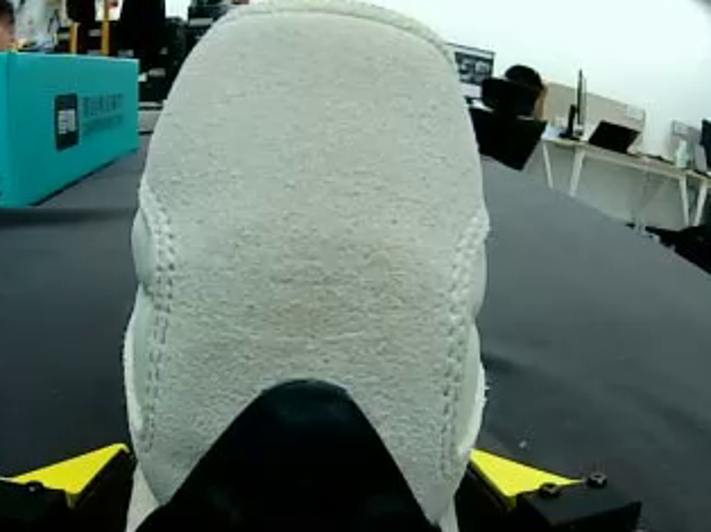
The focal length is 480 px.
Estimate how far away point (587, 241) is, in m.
0.402
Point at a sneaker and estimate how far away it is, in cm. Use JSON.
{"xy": [313, 241], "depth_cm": 7.4}
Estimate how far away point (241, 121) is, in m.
0.075
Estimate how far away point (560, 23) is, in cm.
275.3
